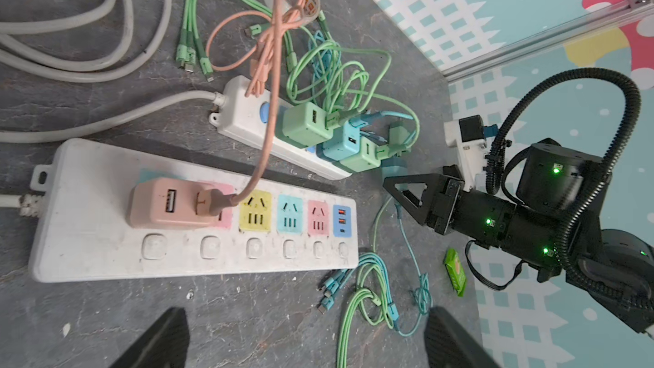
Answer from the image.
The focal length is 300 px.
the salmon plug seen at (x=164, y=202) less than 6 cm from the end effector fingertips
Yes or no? no
